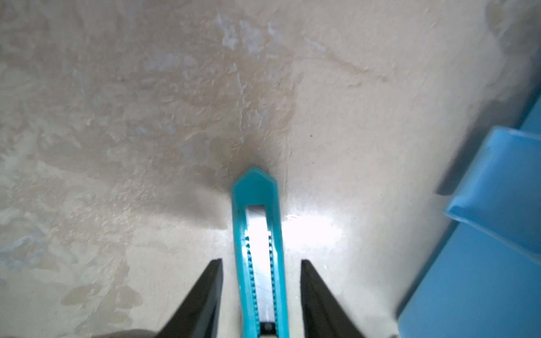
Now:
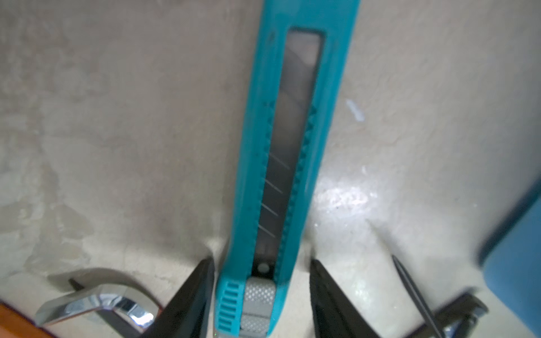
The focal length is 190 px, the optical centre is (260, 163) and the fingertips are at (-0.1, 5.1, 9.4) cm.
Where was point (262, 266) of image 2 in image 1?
[267, 326]
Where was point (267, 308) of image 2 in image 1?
out of view
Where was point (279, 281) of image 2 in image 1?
[280, 336]
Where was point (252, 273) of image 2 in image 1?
[261, 332]
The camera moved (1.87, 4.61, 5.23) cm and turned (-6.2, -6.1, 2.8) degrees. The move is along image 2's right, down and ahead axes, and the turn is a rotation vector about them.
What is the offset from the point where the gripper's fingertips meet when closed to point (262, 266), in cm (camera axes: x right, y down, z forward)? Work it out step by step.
Same point in image 1: (267, 326)
Lens distortion: small, but non-square pixels can throw off triangulation
Depth by eye ≈ 8.9 cm
Right of the camera ≈ 0.1 cm
Down from the camera ≈ 4.6 cm
Offset = (right, down, depth) − fingertips = (0.1, 4.6, 8.9) − (-0.1, 5.1, 9.4) = (0.2, -0.5, -0.5) cm
Between the fingers? yes
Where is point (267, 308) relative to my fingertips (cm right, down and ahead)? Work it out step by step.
Same point in image 1: out of view, so can't triangulate
Depth by eye ≈ 8.7 cm
Right of the camera ≈ 0.3 cm
Down from the camera ≈ 6.2 cm
Offset = (right, down, depth) − fingertips = (0.3, 6.2, 8.7) − (-0.1, 5.1, 9.4) = (0.4, 1.1, -0.7) cm
Between the fingers? yes
